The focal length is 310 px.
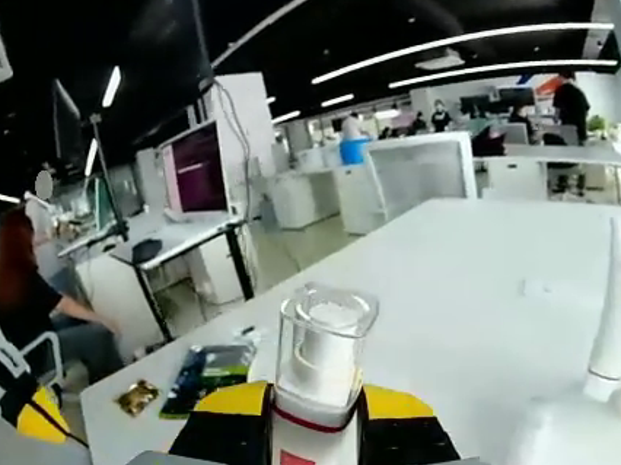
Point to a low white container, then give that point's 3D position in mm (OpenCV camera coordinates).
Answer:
(529, 440), at (189, 176, 168)

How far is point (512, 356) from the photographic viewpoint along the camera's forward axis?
0.904 feet

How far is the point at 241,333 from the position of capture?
46.3 cm

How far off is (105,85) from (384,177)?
12.156 ft

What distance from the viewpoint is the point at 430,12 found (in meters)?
3.094

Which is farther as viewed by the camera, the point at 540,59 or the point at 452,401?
the point at 540,59

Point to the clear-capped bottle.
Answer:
(319, 392)

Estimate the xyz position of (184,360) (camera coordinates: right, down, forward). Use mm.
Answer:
(-192, 194, 413)

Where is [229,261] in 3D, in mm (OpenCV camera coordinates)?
(-543, 194, 2022)

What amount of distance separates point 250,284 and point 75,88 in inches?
143.94

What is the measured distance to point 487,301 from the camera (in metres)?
0.394

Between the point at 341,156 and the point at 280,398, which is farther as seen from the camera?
the point at 341,156

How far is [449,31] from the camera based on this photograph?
364.8cm

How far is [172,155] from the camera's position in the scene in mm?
806

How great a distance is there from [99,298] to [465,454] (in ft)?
5.817

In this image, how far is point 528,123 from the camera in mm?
3241

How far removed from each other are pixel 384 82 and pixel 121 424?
634.6 centimetres

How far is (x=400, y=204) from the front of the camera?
125.6cm

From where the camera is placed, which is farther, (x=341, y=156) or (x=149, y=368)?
(x=341, y=156)
